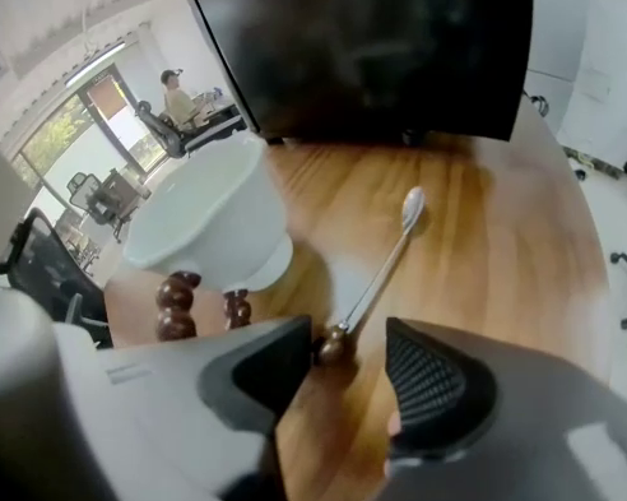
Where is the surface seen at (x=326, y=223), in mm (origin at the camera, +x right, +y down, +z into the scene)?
(11, -23, 164)

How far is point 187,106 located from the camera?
5.669 feet

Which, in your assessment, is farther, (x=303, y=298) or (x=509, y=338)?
(x=303, y=298)

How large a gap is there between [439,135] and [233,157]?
0.226m

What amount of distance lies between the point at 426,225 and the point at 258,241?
0.390 feet

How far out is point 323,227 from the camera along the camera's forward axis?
164mm

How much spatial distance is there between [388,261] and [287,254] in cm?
7.7

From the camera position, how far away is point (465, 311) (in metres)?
0.090

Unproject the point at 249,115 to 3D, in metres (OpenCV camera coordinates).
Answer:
(-0.112, -0.214, 0.264)

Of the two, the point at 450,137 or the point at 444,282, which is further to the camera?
the point at 450,137

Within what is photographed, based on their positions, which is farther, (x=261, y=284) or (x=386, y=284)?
(x=261, y=284)

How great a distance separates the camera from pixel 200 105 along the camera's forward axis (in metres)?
1.835

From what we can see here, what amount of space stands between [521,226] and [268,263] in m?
0.194

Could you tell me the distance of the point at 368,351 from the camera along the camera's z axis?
10.3 cm

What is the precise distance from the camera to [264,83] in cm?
19.8

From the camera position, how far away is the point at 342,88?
0.159 meters

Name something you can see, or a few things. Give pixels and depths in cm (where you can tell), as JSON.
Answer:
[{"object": "spoon", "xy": [382, 270], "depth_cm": 12.4}, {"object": "cup", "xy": [204, 214]}]

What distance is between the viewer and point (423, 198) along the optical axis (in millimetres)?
128
